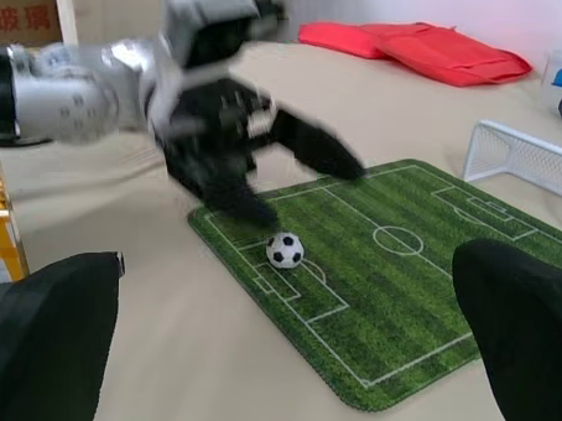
Q: Need depth of the surface at (129, 390) from the camera. I need it in inches.
A: 8.7 inches.
Q: Given the surface at (242, 114) and the surface at (344, 40), return the one closer to the camera.
A: The surface at (242, 114).
Q: Determine the distance from the surface at (78, 88) to the surface at (508, 152). I need it in inches.
A: 15.2 inches.
Q: Is the surface at (509, 279) farther from the camera than the surface at (508, 152)? Return a boolean.
A: False
